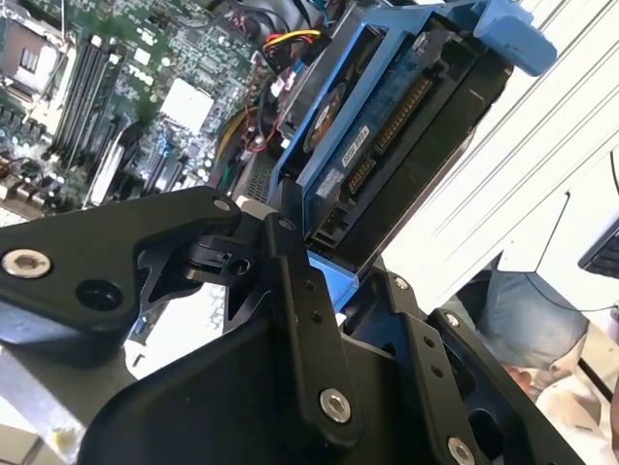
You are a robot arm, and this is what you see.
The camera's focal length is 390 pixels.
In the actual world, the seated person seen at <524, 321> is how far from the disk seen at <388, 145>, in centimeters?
approx 90.7 cm
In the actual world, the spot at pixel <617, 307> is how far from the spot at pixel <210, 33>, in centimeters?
approx 86.5 cm
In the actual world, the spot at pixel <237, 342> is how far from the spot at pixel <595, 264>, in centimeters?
approx 80.4 cm
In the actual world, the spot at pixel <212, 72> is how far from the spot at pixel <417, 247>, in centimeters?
approx 34.8 cm
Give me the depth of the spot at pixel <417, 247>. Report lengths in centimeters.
About 54.4 cm from the camera.
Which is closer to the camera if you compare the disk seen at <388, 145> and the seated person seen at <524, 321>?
The disk, I think.
